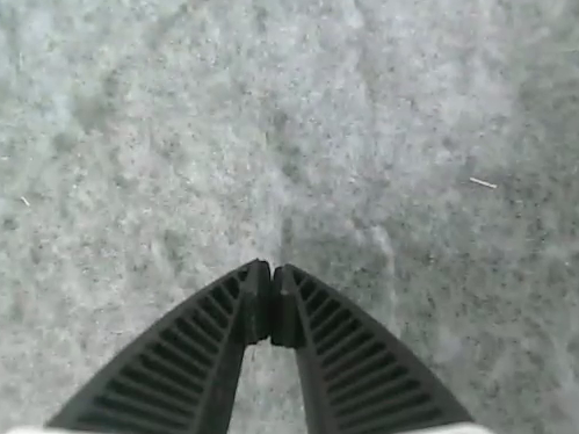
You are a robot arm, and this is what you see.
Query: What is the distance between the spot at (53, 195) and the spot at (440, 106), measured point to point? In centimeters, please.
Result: The spot at (440, 106) lies at a distance from the spot at (53, 195) of about 10.8 cm.
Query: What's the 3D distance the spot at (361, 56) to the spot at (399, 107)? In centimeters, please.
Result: In the real scene, the spot at (361, 56) and the spot at (399, 107) are separated by 1.8 cm, point to point.
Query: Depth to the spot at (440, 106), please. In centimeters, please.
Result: The range from the camera to the spot at (440, 106) is 13.7 cm.
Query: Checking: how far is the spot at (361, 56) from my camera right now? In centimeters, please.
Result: The spot at (361, 56) lies at roughly 14.0 cm from the camera.
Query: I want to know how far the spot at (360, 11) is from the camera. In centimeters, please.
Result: From the viewpoint of this photo, the spot at (360, 11) is 14.2 cm away.
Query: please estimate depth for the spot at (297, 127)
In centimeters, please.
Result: From the viewpoint of this photo, the spot at (297, 127) is 14.1 cm away.
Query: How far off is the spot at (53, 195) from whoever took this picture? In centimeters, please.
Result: The spot at (53, 195) has a depth from the camera of 14.7 cm.
